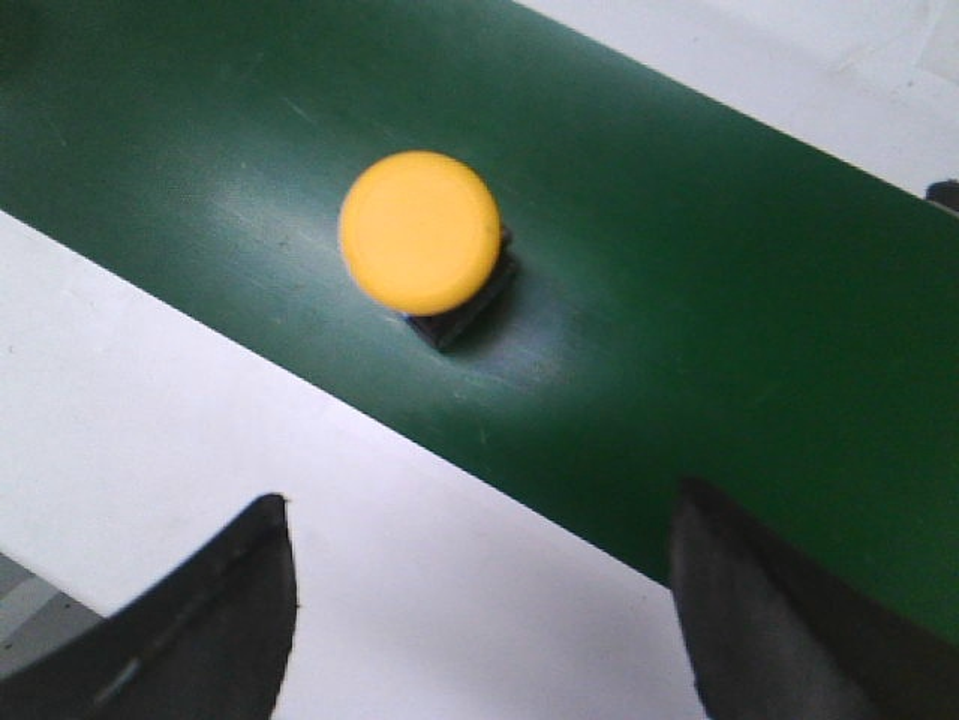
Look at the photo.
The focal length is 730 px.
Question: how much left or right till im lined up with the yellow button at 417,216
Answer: 15 mm left

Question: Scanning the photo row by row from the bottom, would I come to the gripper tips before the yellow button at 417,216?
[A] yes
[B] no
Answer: A

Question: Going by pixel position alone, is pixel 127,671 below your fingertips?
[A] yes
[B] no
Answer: A

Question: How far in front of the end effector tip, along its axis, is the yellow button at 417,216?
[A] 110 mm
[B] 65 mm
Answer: B

